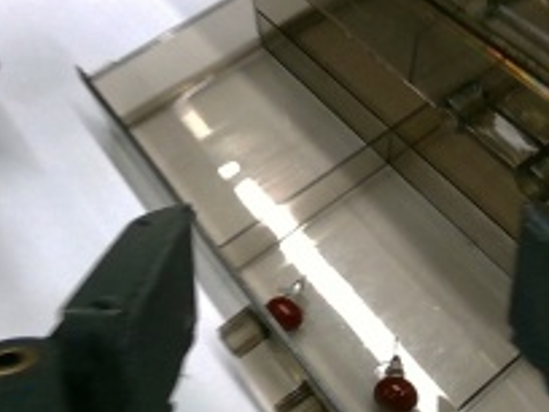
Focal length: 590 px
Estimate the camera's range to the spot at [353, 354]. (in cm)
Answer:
16.3 cm.
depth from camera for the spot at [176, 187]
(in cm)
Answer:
20.0 cm.
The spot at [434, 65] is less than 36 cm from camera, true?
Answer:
Yes.
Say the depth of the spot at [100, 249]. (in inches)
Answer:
7.5 in.
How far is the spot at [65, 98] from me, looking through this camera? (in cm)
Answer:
23.1 cm.
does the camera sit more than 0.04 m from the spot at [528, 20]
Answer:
Yes.
